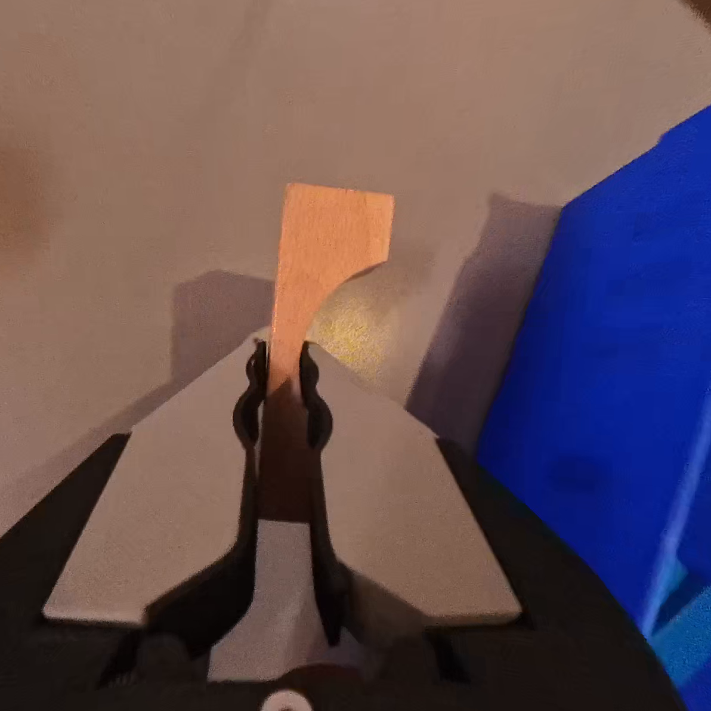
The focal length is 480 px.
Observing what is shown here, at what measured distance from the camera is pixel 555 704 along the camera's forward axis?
56 millimetres

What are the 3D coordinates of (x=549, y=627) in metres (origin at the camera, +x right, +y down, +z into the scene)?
(0.025, 0.036, 0.065)

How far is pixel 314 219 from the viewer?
0.420ft

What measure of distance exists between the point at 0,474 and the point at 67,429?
1.07 inches

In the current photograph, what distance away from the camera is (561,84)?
0.27 metres

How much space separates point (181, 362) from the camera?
181 millimetres

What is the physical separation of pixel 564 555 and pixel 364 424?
4.1cm

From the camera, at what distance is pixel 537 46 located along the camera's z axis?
26.1 centimetres

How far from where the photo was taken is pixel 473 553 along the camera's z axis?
0.242ft

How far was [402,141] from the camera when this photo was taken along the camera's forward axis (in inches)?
8.97

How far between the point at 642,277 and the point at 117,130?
19.6cm

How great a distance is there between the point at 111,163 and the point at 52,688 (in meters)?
0.18

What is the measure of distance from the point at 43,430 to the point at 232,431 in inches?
4.43

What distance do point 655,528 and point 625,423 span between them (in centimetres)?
3.6

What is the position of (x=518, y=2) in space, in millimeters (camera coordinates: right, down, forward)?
(74, -167, 259)

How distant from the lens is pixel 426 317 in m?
0.23

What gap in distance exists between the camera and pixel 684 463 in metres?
0.13

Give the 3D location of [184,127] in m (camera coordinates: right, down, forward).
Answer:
(-0.070, -0.090, 0.190)

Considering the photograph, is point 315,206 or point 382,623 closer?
point 382,623
